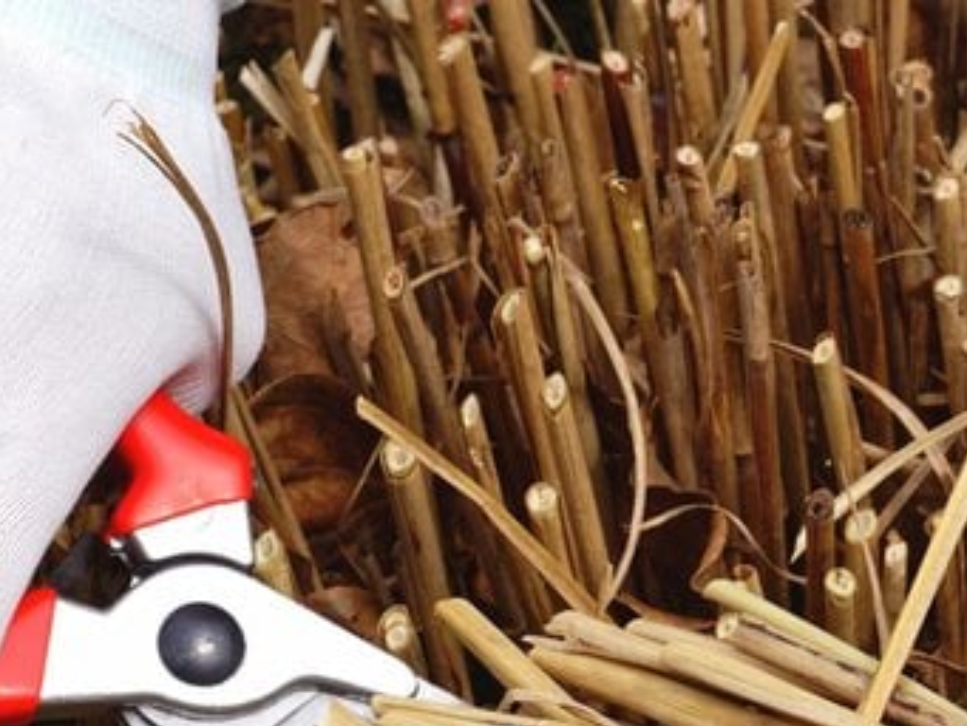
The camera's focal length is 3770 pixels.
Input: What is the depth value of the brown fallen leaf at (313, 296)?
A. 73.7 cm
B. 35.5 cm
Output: A. 73.7 cm
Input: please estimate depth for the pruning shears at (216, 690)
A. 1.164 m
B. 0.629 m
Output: B. 0.629 m
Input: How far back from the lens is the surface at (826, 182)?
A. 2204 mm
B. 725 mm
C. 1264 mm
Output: B. 725 mm
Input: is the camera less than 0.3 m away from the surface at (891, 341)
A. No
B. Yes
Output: A. No
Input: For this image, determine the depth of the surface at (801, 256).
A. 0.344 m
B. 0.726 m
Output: B. 0.726 m
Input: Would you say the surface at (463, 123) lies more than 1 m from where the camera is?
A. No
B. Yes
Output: A. No
